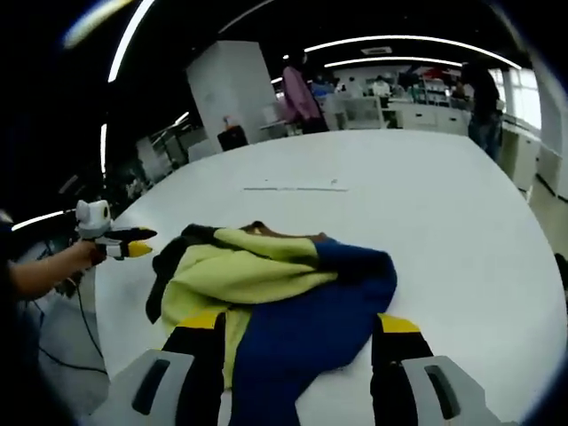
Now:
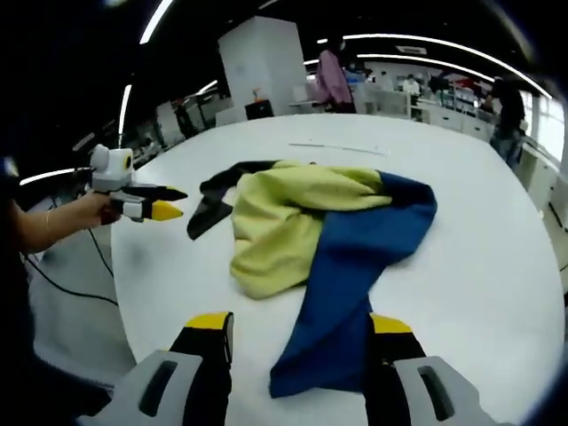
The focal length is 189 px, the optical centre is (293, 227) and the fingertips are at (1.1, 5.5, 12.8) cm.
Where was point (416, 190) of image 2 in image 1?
[369, 261]
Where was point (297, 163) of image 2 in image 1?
[234, 234]
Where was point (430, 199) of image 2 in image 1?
[388, 271]
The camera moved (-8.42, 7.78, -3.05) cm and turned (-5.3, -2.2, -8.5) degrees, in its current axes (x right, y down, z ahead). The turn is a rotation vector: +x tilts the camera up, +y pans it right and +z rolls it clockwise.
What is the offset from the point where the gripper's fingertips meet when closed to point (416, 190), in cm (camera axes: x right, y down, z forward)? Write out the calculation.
Same point in image 1: (369, 261)
Lens distortion: too large to triangulate
Depth by eye ≈ 20.7 cm
Right of the camera ≈ 16.2 cm
Down from the camera ≈ -4.9 cm
Offset = (right, down, depth) - fingertips = (16.2, -4.9, 20.7) - (1.1, 5.5, 12.8) = (15.1, -10.4, 7.9) cm
If I closed now, would that point be between the fingertips? no
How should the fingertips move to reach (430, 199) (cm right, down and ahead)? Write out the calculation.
Same point in image 1: (388, 271)
Lens distortion: too large to triangulate
Depth by eye ≈ 19.8 cm
Right of the camera ≈ 18.0 cm
Down from the camera ≈ -3.7 cm
Offset = (right, down, depth) - fingertips = (18.0, -3.7, 19.8) - (1.1, 5.5, 12.8) = (16.9, -9.2, 7.0) cm
If I closed now, would that point be between the fingertips? no
